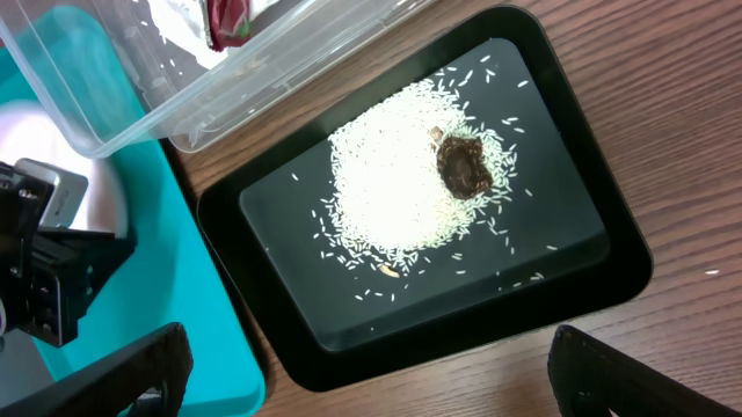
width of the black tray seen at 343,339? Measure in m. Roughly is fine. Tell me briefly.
Somewhere near 0.28 m.
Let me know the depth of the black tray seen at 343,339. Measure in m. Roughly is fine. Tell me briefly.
Looks like 0.33 m.
